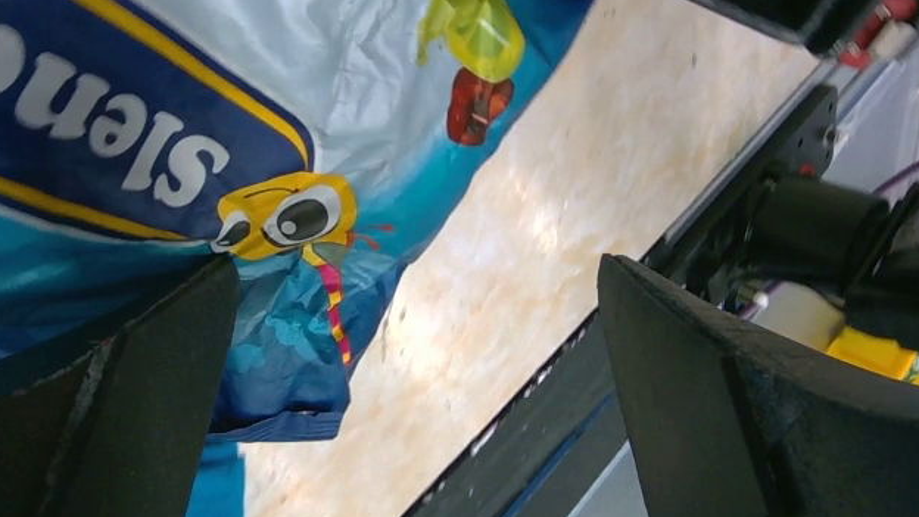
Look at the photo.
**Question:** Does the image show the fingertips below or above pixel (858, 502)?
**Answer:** above

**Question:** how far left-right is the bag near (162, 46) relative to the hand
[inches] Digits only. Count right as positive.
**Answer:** -1.7

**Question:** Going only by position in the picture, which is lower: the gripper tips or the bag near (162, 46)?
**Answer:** the gripper tips

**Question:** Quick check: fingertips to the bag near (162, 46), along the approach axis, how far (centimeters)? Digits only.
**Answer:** 0.6

